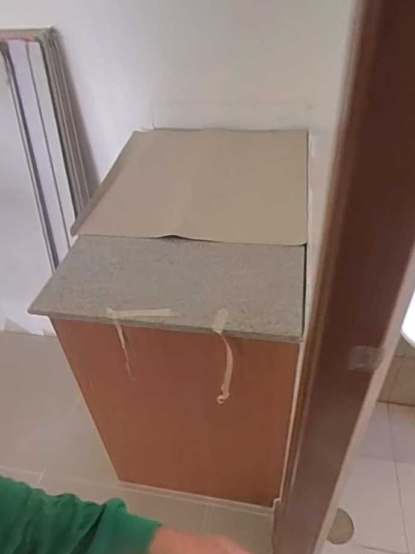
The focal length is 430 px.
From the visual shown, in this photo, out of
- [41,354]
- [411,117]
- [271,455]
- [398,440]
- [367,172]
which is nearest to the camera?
[411,117]

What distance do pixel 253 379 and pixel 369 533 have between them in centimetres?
76.9

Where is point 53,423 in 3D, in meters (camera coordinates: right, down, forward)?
(-0.727, 0.693, 2.035)

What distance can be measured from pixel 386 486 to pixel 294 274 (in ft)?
3.093

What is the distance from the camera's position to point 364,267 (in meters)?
0.574

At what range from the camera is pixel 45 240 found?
1.831m

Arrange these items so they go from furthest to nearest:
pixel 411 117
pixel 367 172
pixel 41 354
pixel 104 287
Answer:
pixel 41 354, pixel 104 287, pixel 367 172, pixel 411 117

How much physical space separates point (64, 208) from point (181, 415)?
40.02 inches

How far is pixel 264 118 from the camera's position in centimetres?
147.4

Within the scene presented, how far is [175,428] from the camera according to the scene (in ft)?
3.622

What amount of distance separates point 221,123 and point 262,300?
2.900 feet

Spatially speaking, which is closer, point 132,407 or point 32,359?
point 132,407

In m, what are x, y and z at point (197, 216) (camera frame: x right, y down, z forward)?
(-0.034, -0.203, 1.449)

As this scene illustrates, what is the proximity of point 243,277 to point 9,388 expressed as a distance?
1.526m

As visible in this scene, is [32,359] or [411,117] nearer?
[411,117]

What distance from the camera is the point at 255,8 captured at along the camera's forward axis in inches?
34.57

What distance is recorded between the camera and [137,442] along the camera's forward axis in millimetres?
1140

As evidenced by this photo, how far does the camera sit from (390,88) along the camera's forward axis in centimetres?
38.2

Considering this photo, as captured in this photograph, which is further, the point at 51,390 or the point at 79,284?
the point at 51,390

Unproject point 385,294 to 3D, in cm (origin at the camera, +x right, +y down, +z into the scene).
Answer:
(23.6, 2.4, 56.8)

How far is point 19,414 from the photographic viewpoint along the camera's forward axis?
79.93 inches

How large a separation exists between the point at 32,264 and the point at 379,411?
1533mm

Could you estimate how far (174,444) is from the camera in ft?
3.733
